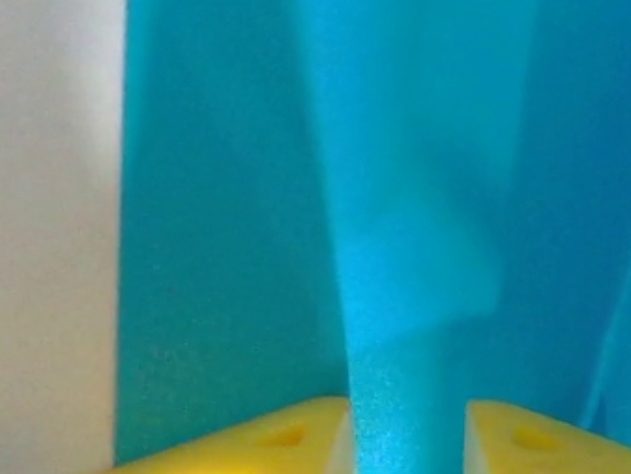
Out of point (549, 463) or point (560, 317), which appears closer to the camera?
point (549, 463)

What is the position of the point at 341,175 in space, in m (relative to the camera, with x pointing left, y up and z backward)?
(-0.003, 0.007, -0.079)

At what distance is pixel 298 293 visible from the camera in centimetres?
8.1

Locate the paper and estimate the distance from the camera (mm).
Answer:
(553,137), 91 mm

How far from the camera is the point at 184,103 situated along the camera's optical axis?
0.216ft

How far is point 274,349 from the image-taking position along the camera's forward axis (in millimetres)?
81

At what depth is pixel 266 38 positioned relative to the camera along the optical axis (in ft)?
0.226

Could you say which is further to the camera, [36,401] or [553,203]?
[553,203]

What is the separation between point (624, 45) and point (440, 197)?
33mm

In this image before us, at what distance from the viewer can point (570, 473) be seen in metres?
0.069

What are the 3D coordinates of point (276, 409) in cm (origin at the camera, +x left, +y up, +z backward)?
(0.4, -1.9, -8.4)

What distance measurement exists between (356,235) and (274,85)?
0.068 ft

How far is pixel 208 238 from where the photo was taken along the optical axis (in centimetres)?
7.2

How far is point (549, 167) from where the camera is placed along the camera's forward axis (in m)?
0.093

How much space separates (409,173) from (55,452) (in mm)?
45

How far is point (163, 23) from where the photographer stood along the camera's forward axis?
0.062 meters

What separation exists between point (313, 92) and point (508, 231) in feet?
0.115

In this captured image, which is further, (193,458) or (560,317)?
(560,317)
